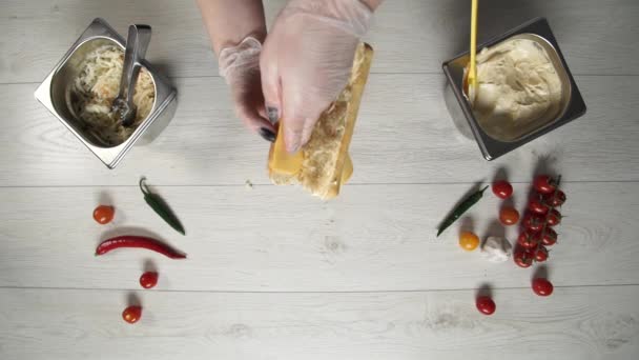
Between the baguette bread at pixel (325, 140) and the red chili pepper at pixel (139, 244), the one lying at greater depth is the red chili pepper.
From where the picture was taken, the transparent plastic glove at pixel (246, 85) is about seventy centimetres away.
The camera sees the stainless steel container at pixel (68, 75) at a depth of seventy-one centimetres.
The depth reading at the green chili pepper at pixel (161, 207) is seventy-nine centimetres.
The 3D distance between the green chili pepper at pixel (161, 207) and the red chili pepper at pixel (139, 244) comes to seven centimetres.
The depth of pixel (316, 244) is eighty centimetres.
